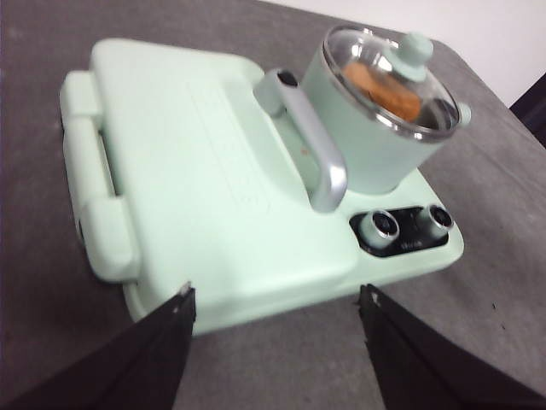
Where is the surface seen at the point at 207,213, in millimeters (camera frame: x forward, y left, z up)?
(267, 49, -5)

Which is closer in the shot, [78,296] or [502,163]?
[78,296]

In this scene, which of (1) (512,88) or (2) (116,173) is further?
(1) (512,88)

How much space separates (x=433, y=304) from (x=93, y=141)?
371mm

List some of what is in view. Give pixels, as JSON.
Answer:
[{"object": "potato", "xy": [381, 90]}]

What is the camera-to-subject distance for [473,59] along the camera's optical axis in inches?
44.23

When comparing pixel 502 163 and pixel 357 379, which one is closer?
pixel 357 379

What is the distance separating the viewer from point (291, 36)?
26.49 inches

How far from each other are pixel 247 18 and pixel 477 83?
59.8 centimetres

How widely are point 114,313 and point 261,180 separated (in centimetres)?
14.8

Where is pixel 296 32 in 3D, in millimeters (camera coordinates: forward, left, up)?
(692, -30, 307)

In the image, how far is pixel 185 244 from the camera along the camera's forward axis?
246mm

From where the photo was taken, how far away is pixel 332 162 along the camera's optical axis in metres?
0.29

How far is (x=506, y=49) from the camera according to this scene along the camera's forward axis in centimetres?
115.2

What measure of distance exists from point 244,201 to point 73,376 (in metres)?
0.22

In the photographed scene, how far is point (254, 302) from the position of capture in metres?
0.26

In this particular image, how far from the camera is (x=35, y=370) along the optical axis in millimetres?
245

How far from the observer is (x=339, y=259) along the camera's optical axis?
29.0cm
